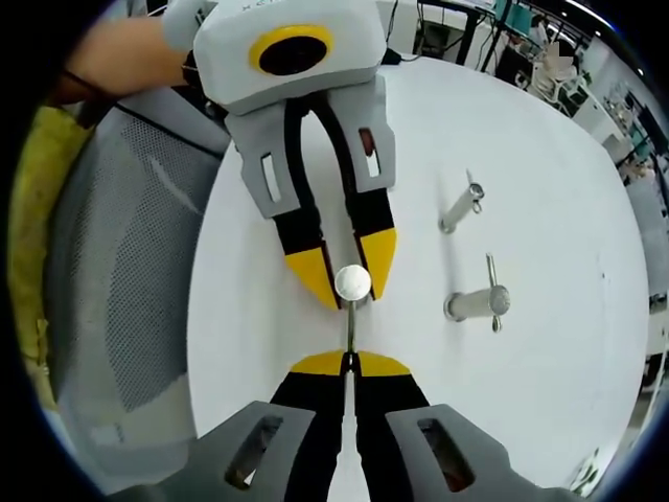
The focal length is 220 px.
Q: What's the range from the camera to the spot at pixel column 517, row 294, in inches?
A: About 6.7 in from the camera.
Q: I'd like the distance from the camera to the spot at pixel column 269, row 363. Give it in inches.
A: Maybe 6.2 in.
Q: Tell me how much more distant the spot at pixel column 204, row 325 is than the spot at pixel column 330, row 66. Give it in inches.
A: That's about 4.0 in.
Q: How far is the spot at pixel column 529, row 248 from me, looking through this camera, in inches?
A: Depth: 7.2 in.
Q: Looking at this photo, what's the depth of the spot at pixel column 197, row 368, in inches?
A: About 6.0 in.
Q: What depth would a depth sensor at the camera report for the spot at pixel column 514, row 354, in inches?
A: It's 6.0 in away.
Q: What's the length of the vector from the spot at pixel column 514, row 354 to the spot at pixel column 330, row 66, in inches?
A: My estimate is 10.1 in.
